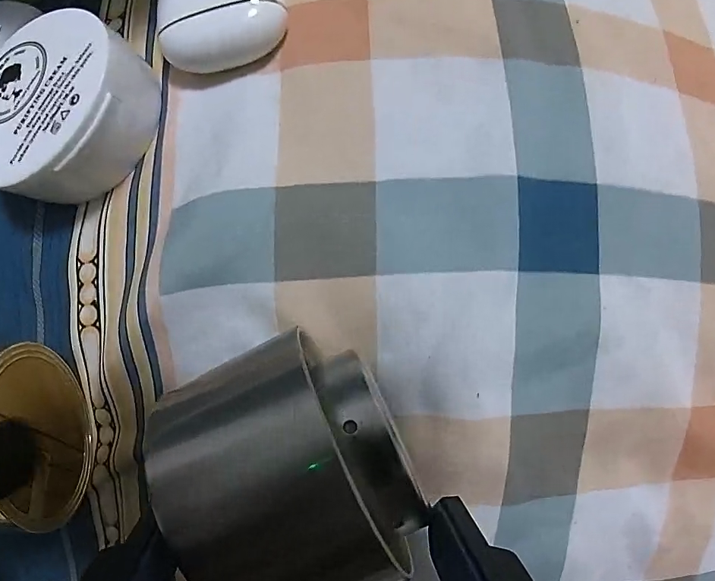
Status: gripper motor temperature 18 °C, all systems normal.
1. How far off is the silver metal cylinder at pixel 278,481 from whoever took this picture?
8.4 centimeters
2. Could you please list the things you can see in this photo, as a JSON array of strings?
["metal cylinder", "white jar with black print", "rounded white object", "round gold-coloured object", "checked fabric", "patterned blue and cream fabric", "black gripper fingers"]
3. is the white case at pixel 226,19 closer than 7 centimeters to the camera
no
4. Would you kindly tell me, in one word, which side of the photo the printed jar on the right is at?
Left
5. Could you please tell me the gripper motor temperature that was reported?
18 °C
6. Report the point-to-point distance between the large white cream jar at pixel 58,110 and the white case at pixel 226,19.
6.3 centimeters
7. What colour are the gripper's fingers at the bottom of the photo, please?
They are black.
